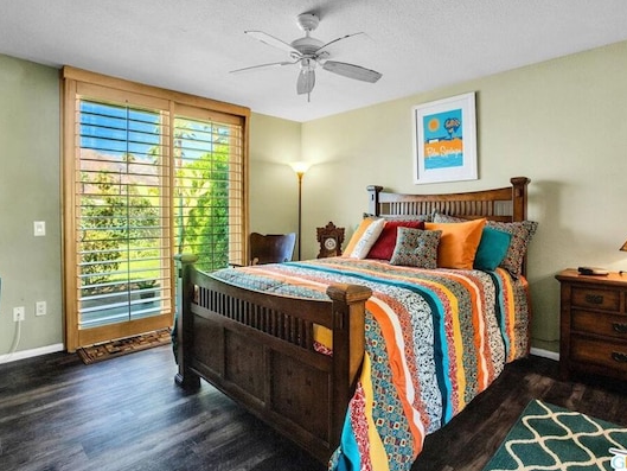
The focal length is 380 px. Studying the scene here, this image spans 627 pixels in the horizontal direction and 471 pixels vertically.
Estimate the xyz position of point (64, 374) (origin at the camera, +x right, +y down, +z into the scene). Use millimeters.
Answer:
(-1827, 1023, 2951)

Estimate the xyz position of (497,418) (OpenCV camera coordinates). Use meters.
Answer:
(1.07, 1.06, 2.15)

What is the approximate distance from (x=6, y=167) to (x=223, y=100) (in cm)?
203

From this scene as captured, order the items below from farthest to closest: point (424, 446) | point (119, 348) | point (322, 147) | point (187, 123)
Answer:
point (322, 147) → point (187, 123) → point (119, 348) → point (424, 446)

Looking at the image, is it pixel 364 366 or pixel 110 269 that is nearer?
pixel 364 366

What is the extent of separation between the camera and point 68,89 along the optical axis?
3.35 metres

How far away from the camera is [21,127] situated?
3230mm

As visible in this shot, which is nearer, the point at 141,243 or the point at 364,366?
the point at 364,366

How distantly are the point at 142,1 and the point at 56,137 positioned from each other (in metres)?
1.69

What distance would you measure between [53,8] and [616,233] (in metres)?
4.07

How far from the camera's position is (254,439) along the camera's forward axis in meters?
2.04

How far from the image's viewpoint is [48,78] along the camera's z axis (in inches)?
132

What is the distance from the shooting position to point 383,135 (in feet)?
13.8

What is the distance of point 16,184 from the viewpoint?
3226 millimetres

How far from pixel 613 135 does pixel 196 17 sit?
3035 mm

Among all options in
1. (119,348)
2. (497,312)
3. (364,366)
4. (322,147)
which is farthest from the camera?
(322,147)

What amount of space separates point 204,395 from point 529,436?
194cm

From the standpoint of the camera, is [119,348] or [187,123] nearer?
[119,348]

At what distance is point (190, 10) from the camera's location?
2.38m

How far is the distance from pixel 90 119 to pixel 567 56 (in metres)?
4.03

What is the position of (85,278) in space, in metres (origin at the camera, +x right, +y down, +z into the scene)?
(-2.00, 0.38, 3.52)

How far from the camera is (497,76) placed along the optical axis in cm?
324

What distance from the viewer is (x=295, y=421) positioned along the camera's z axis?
5.92 feet
